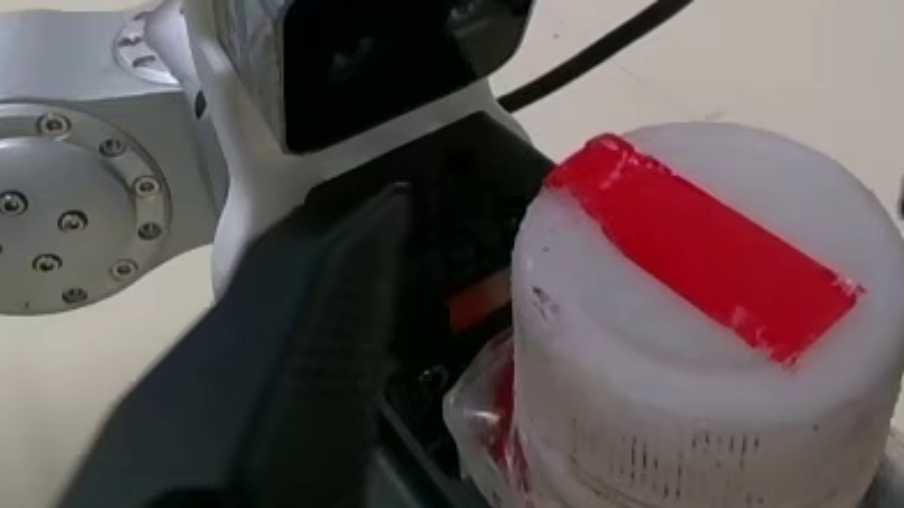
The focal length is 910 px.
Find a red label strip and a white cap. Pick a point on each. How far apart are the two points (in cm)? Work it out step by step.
Red label strip: at (729, 266), depth: about 9.4 cm
White cap: at (709, 456), depth: about 8.5 cm
Gap in the image plane: about 1.7 cm
Depth gap = 9.4 - 8.5 = 0.9 cm
Straight-line distance = sqrt(gap in the image plane^2 + depth gap^2) = sqrt(1.7^2 + 0.9^2) = 1.9 cm
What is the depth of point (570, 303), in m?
0.093
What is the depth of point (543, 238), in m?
0.101
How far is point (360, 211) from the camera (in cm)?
8.7
